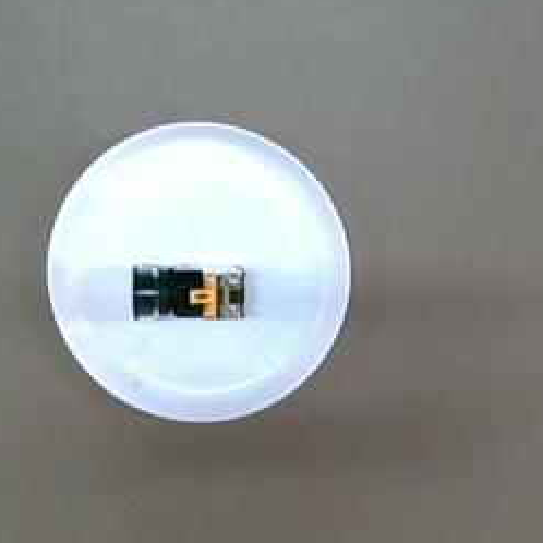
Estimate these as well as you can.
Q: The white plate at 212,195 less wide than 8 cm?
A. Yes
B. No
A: B.
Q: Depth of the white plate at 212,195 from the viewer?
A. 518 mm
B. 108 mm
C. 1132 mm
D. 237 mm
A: A.
